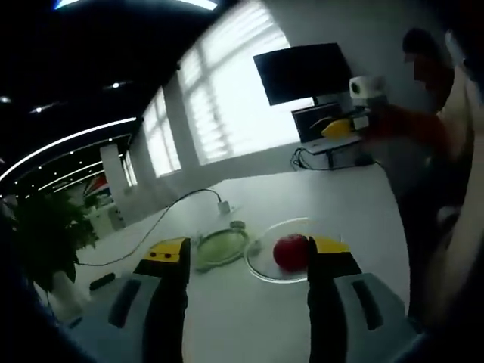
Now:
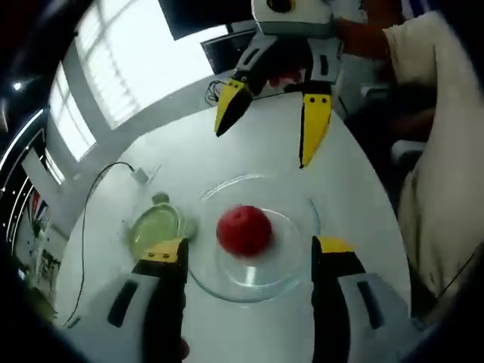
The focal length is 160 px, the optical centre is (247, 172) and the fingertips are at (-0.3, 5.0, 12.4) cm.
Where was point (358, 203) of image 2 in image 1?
[380, 247]
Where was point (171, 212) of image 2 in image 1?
[243, 235]
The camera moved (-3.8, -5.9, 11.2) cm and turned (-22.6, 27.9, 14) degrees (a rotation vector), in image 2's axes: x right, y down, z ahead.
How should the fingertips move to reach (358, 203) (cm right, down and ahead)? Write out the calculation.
Same point in image 1: (380, 247)
Lens distortion: too large to triangulate
Depth by eye ≈ 19.7 cm
Right of the camera ≈ 17.0 cm
Down from the camera ≈ 4.7 cm
From the fingertips = (right, down, depth) − fingertips = (17.0, 4.7, 19.7) − (-0.3, 5.0, 12.4) = (17.3, -0.3, 7.3) cm
Is that point where the fingertips would close? no
